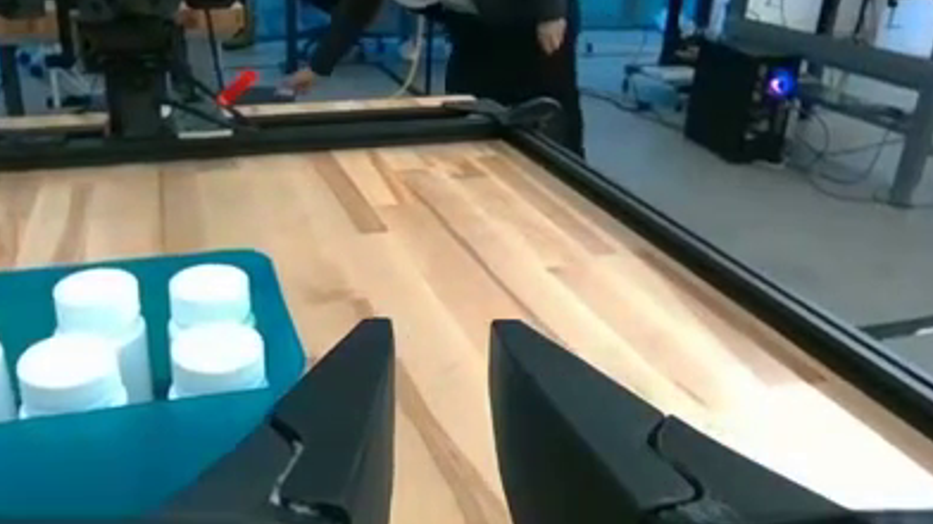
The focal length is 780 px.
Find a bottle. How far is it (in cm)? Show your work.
Position in the image: (67, 353)
Edge pixels: (20, 380), (119, 367)
Apparent size = √((119 − 20)² + (380 − 367)²) = 100 px
Physical size ≈ 3.4 cm
Distance from the camera = focal length × physical size ÷ apparent size = 780 × 3.4 ÷ 100 = 26.5 cm
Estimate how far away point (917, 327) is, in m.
2.17
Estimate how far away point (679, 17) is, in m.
4.69
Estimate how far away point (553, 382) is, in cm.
8.6
